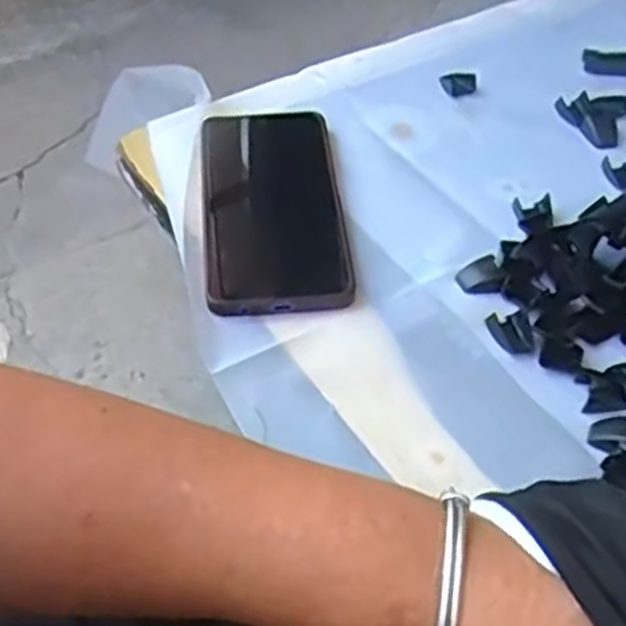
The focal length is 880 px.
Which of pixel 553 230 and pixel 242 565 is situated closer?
pixel 242 565

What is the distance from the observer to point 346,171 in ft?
1.757

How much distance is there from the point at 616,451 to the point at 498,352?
0.073 metres

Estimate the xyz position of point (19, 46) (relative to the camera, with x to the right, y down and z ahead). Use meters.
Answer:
(-0.484, -0.438, 1.411)

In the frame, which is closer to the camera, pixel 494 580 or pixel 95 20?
pixel 494 580

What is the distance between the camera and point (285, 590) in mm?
268

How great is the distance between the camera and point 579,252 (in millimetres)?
471

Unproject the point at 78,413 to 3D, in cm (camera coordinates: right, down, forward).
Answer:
(-7.8, 3.4, 28.9)

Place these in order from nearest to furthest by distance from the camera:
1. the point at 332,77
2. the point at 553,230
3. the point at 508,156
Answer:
1. the point at 553,230
2. the point at 508,156
3. the point at 332,77

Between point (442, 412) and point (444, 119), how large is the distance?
23.6 centimetres

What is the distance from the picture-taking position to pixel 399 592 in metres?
0.268

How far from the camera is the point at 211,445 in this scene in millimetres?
295

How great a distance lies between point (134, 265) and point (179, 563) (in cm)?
86.8

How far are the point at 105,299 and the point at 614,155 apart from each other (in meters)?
0.718

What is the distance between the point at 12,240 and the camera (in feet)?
3.835

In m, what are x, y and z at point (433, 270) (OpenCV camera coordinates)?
(0.063, -0.022, 0.471)

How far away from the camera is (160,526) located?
0.893ft

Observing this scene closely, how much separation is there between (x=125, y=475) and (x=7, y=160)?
3.516ft

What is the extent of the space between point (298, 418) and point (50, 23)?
1240mm

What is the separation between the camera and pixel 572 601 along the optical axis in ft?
0.872

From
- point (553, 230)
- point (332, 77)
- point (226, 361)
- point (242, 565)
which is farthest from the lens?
point (332, 77)

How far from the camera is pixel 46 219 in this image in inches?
46.64

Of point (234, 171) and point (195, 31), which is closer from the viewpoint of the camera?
point (234, 171)
